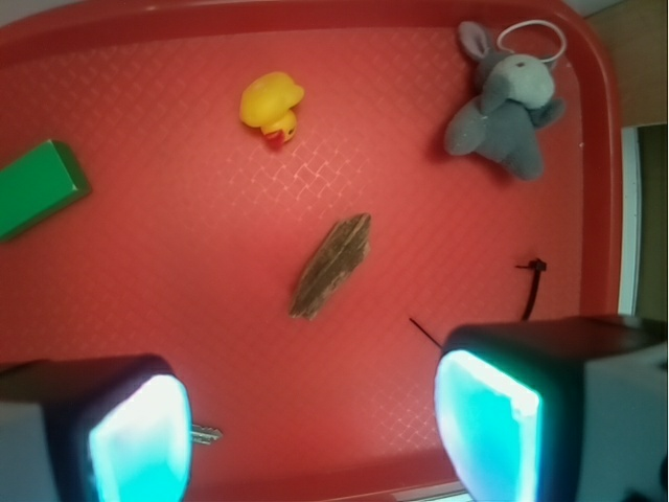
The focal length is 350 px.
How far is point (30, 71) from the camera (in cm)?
16.1
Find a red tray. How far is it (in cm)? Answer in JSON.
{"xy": [178, 261], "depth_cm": 18.7}
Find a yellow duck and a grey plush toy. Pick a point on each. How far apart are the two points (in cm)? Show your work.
Yellow duck: pixel (268, 99), depth ≈ 16.2 cm
Grey plush toy: pixel (496, 124), depth ≈ 15.8 cm
Difference in the image plane ≈ 10.8 cm
Depth difference = 16.2 - 15.8 = 0.4 cm
Distance = sqrt(difference in the image plane^2 + depth difference^2) = sqrt(10.8^2 + 0.4^2) = 10.8 cm
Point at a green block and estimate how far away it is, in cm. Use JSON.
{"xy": [45, 180], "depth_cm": 16.2}
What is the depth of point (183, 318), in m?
0.19
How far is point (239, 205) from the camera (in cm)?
18.6
